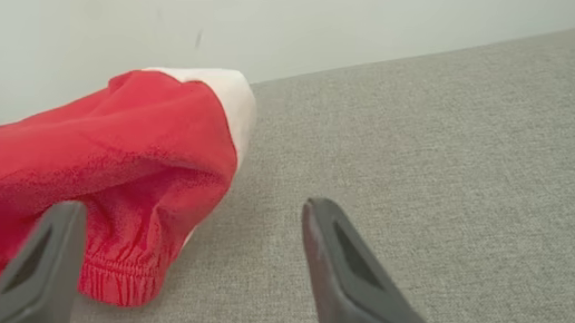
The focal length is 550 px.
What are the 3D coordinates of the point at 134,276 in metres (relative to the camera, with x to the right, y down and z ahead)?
(-0.060, 0.045, 0.206)

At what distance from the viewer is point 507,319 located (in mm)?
197

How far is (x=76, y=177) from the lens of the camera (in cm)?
18.7

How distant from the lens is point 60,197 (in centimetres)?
19.0

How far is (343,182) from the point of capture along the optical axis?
0.28 m

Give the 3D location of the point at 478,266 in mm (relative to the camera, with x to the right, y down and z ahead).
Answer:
(74, 41, 219)

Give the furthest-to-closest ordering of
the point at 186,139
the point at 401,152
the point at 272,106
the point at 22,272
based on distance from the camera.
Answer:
the point at 272,106 > the point at 401,152 > the point at 186,139 > the point at 22,272

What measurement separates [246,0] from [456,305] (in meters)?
0.42

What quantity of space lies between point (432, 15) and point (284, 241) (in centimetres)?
38.8

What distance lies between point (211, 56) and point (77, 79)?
0.15m

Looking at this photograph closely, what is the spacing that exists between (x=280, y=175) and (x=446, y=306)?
4.62 inches

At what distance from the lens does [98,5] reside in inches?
21.88

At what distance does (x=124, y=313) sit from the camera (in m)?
0.22

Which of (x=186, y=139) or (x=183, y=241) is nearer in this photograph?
(x=186, y=139)

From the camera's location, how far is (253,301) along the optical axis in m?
0.22

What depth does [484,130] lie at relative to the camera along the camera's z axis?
0.992 ft

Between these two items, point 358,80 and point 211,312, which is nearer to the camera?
point 211,312

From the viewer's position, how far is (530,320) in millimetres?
195

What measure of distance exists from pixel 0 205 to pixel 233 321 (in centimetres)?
9.9

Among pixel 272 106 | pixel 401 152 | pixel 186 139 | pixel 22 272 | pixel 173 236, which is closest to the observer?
pixel 22 272

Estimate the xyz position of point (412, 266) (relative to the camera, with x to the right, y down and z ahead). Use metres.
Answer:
(0.050, 0.042, 0.223)

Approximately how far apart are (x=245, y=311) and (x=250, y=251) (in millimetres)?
35

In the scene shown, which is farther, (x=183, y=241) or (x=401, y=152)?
(x=401, y=152)
